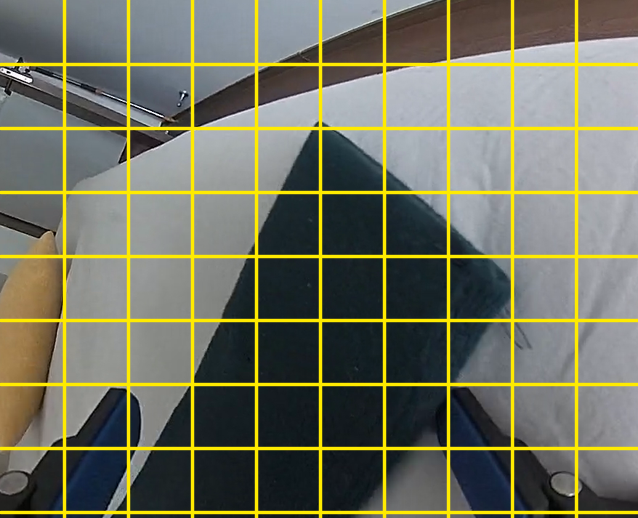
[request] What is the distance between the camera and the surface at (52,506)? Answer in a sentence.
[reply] The surface at (52,506) has a depth from the camera of 6.1 cm.
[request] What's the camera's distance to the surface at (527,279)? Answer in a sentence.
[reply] In this image, the depth of the surface at (527,279) is roughly 11.2 cm.
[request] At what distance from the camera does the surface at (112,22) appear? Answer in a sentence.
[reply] In this image, the depth of the surface at (112,22) is roughly 146.1 cm.
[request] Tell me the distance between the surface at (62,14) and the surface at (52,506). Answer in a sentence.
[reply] The vector from the surface at (62,14) to the surface at (52,506) has a length of 200.7 cm.
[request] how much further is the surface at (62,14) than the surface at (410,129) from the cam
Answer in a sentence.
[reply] The offset in depth of the surface at (62,14) relative to the surface at (410,129) is 127.2 cm.
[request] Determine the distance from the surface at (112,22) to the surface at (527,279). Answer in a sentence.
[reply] A string stretched from the surface at (112,22) to the surface at (527,279) would measure 185.9 cm.
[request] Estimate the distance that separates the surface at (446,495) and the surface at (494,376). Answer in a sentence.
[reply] The distance from the surface at (446,495) to the surface at (494,376) is 3.6 cm.
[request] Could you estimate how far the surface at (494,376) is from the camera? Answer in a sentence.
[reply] The surface at (494,376) lies at roughly 11.1 cm from the camera.
